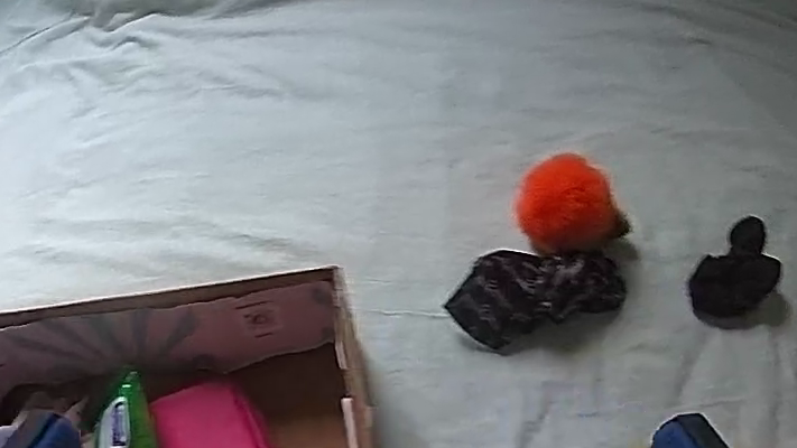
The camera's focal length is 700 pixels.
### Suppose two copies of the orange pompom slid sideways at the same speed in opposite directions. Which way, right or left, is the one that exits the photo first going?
right

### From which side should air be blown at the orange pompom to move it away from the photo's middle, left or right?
left

